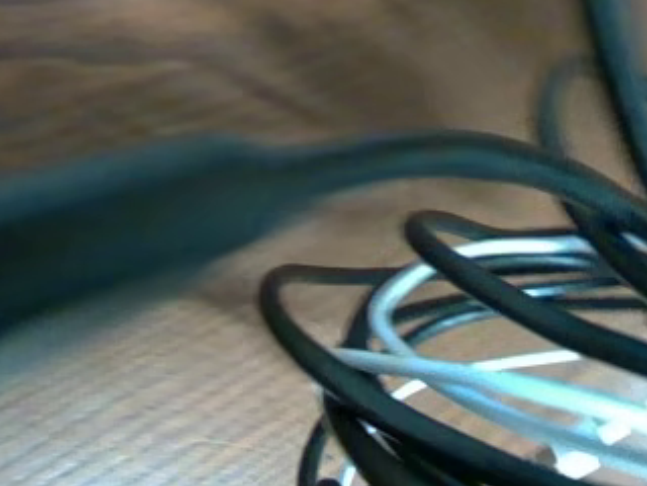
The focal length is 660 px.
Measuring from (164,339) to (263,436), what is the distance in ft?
0.141

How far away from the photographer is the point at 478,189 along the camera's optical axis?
0.257m

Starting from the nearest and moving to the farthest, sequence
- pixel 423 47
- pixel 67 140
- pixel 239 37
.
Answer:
pixel 67 140 → pixel 239 37 → pixel 423 47

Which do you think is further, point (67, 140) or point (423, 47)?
point (423, 47)

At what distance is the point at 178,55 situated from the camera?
0.208 meters

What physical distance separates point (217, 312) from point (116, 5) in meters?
0.095

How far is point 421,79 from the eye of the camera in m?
0.251

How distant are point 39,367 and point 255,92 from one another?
105mm

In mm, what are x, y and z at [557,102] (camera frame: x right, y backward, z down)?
(103, -285, -61)

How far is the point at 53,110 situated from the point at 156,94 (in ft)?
0.096

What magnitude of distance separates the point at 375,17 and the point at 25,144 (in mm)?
129

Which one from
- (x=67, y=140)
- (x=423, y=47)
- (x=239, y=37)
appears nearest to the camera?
(x=67, y=140)

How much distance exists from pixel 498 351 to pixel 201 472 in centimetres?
11.9

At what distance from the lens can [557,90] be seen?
28.6 centimetres

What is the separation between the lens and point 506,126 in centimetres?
26.8

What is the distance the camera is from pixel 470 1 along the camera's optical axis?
268 mm

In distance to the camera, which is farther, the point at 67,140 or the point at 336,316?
the point at 336,316

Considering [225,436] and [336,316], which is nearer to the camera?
[225,436]

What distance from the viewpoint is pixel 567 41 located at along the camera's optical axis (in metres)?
0.293

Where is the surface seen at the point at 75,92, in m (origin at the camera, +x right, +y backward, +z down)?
(-0.069, -0.193, -0.042)

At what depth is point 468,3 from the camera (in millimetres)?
268

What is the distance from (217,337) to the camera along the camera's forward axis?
0.200 metres

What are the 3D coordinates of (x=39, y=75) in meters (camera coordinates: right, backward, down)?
(-0.077, -0.189, -0.045)
